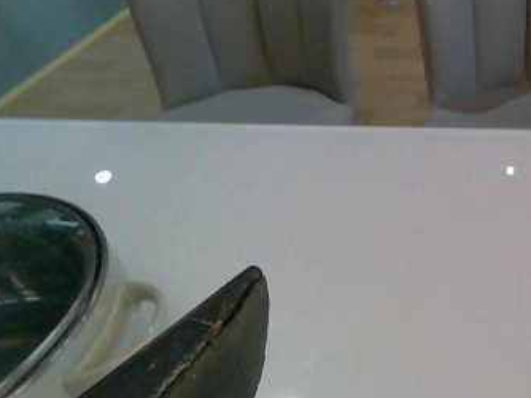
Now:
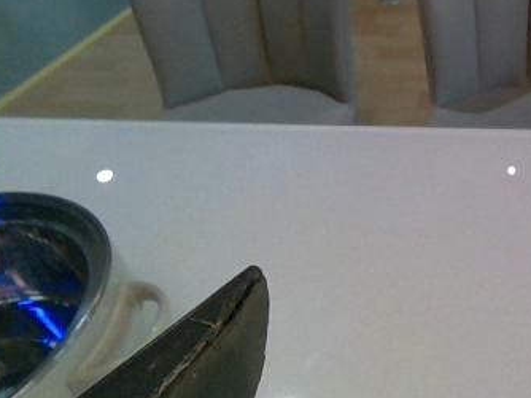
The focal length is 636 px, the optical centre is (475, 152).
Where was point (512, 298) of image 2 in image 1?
[510, 298]
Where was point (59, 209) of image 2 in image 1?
[57, 210]
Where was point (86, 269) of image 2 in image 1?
[83, 270]
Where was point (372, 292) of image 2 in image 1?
[370, 292]
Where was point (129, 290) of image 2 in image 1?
[126, 291]
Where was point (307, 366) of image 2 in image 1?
[305, 367]
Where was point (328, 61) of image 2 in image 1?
[326, 61]
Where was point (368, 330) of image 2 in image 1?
[366, 330]
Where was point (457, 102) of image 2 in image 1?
[455, 102]
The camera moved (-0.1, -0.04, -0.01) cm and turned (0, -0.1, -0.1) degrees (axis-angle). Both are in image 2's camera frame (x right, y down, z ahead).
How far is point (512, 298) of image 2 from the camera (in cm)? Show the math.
Same point in image 1: (510, 298)
Lens distortion: small
Corrected for the turn = (510, 298) rotated by (0, 0.1, 0.1) degrees = (511, 298)
Parallax in x = 511 - 512 = -1 px, too small to triangulate
Depth by eye ≈ 56.5 cm
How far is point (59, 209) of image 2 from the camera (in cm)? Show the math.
Same point in image 1: (57, 210)
Lens distortion: too large to triangulate
Depth by eye ≈ 43.8 cm
